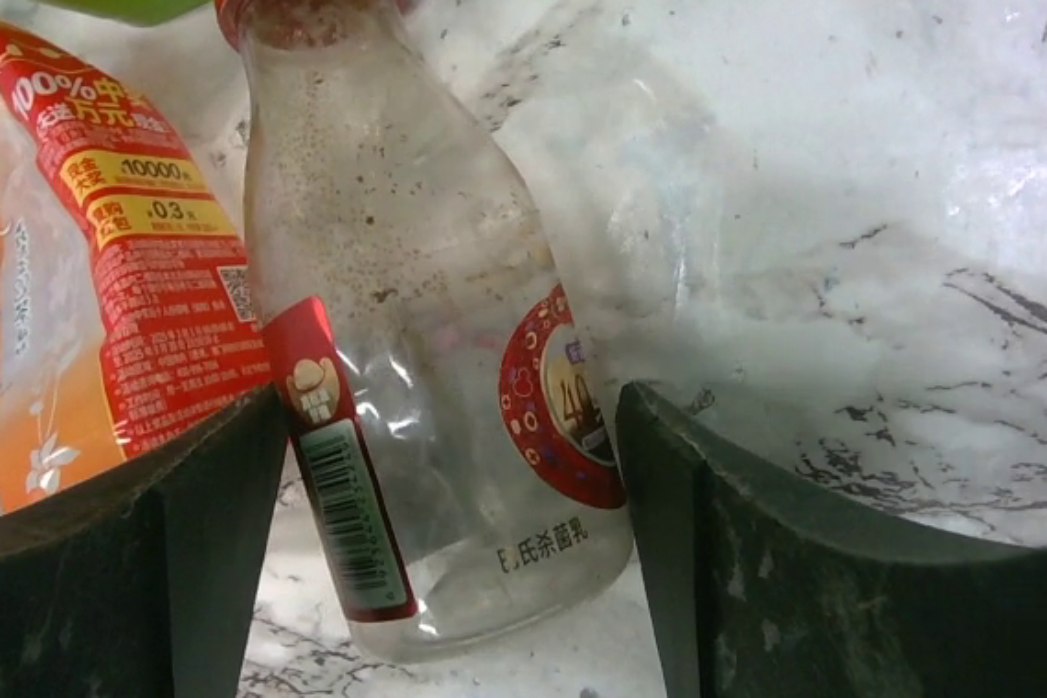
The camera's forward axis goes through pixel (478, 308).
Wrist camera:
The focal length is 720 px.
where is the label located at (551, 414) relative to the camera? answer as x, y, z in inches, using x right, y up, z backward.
(0.5, -0.7, -4.9)

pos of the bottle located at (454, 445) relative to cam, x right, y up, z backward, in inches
(-0.2, -0.9, -4.9)

